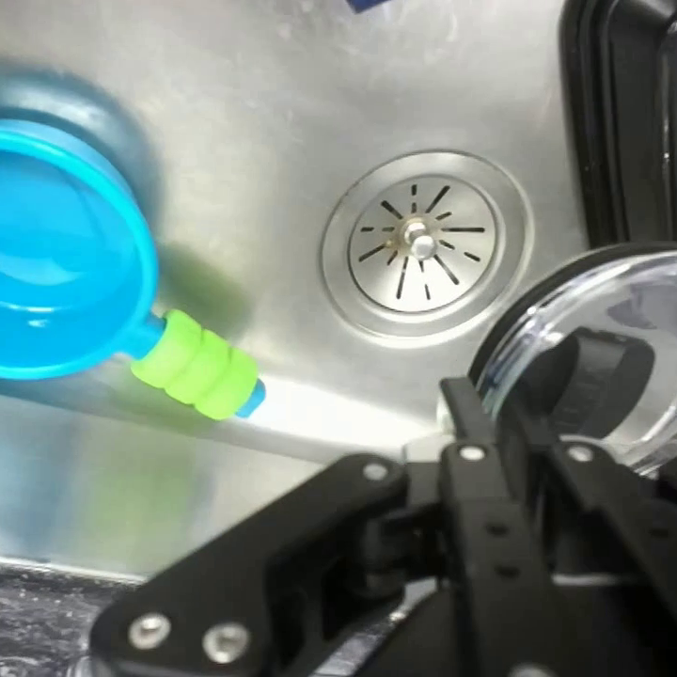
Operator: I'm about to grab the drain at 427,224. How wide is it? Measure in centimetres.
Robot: Just about 11 cm.
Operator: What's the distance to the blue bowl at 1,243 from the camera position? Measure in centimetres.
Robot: 32 cm from the camera.
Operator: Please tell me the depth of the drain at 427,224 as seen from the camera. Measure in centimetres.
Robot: About 36 cm from the camera.
